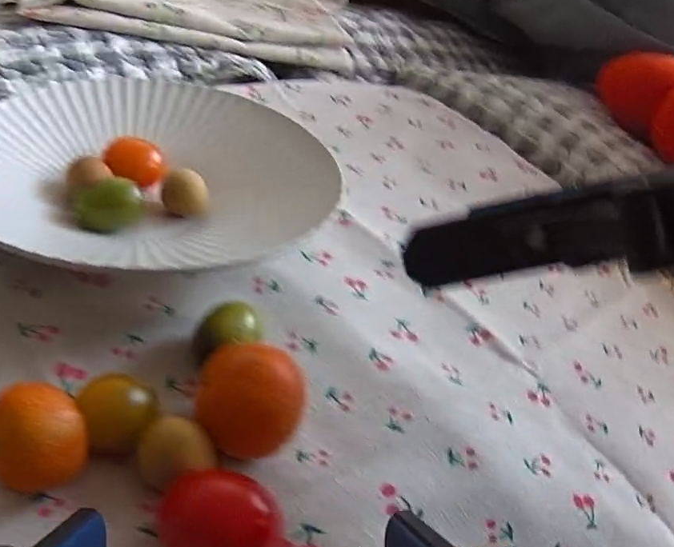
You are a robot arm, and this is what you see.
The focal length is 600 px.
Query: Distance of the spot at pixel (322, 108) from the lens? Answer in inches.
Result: 19
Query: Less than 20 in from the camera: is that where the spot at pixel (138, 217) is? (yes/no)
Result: Yes.
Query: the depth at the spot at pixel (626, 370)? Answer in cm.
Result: 32
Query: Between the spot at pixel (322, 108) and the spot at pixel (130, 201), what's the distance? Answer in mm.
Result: 237
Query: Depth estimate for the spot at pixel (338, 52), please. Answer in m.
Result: 0.54
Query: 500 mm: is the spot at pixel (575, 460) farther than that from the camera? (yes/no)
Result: No.
